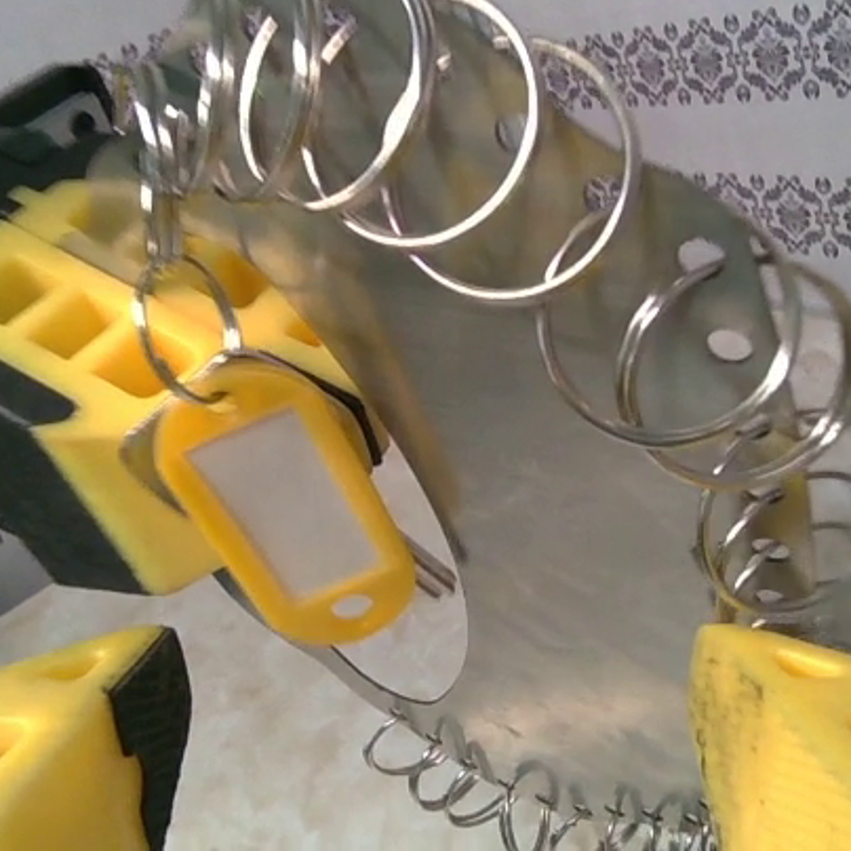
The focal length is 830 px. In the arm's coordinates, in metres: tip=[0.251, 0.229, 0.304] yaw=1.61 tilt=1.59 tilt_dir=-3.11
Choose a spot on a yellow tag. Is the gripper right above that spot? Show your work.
Yellow tag: pixel (266, 466)
Spot straight below the gripper: below the image
Gap right in the image ~ -0.014 m
Gap up in the image ~ 0.017 m
Image right, in the arm's axes = (cos(yaw), sin(yaw)) = (cos(1.61), sin(1.61)) = (-0.039, 0.999)
Image up, in the arm's axes = (-sin(yaw), cos(yaw)) = (-0.999, -0.039)
Move = gap right * image right + gap up * image up = -0.014 * (-0.039, 0.999) + 0.017 * (-0.999, -0.039) = (-0.016, -0.015) m
New position = tip + move = (0.251, 0.229) + (-0.016, -0.015) = (0.235, 0.214) m
Length of the move = sqrt((-0.016)**2 + (-0.015)**2) = 0.022 m
Lined up (within 0.02 m)? 0.022 >= 0.02, so no
